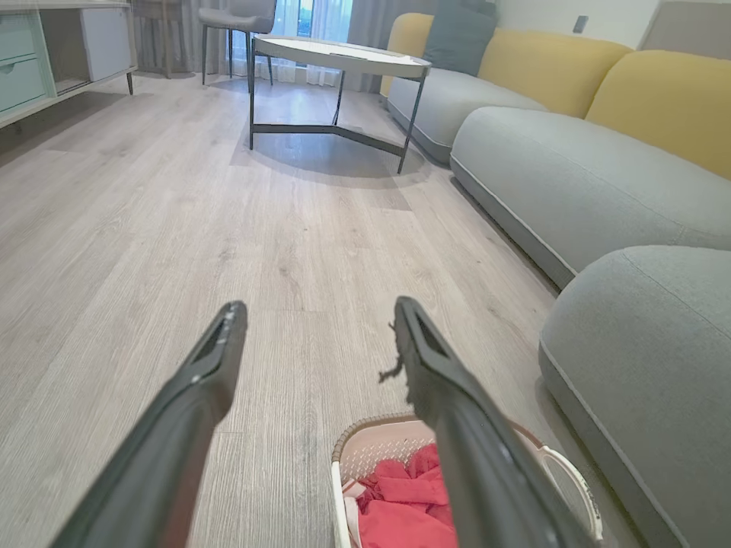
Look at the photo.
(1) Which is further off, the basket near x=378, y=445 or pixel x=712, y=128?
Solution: That's pixel x=712, y=128.
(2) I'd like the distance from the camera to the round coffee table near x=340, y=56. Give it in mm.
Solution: The camera is 1486 millimetres from the round coffee table near x=340, y=56.
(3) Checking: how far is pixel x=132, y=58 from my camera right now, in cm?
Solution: The depth is 201.2 centimetres.
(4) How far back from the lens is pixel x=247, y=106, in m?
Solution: 2.348 metres or so.
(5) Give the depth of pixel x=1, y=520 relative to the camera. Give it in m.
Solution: About 0.432 metres from the camera.
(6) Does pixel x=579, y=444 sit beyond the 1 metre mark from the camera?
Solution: No.
